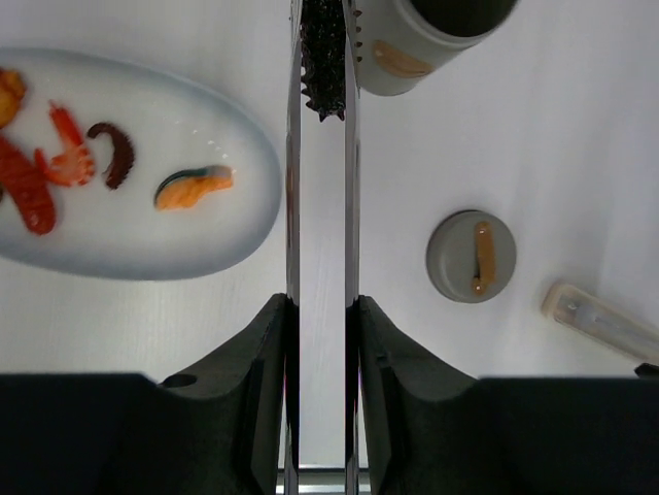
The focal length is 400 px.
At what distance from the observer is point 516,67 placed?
46.3cm

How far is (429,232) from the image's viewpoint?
46.3cm

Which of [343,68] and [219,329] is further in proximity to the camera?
[219,329]

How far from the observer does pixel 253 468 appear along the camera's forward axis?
6.6cm

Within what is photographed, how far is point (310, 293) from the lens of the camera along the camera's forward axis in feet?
1.45

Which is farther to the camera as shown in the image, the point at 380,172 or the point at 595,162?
the point at 595,162

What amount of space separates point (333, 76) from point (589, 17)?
467mm

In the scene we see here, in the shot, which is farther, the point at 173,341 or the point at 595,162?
the point at 595,162

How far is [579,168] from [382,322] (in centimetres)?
49.8

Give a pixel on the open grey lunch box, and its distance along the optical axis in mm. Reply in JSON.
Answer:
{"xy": [432, 41], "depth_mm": 290}

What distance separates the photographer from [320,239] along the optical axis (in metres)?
0.44

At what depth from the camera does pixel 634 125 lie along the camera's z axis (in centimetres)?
50.8

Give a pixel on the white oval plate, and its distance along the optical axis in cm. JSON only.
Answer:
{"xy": [206, 242], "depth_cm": 40.1}

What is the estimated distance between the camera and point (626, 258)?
20.81 inches

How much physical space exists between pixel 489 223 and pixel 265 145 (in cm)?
26.2

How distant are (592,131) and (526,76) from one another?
0.11m

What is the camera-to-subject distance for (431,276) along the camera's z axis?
46.3cm

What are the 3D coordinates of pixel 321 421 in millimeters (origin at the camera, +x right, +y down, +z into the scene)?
(-11, 196, 461)

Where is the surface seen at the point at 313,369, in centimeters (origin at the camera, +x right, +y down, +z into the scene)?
(-2.0, 13.3, 45.2)
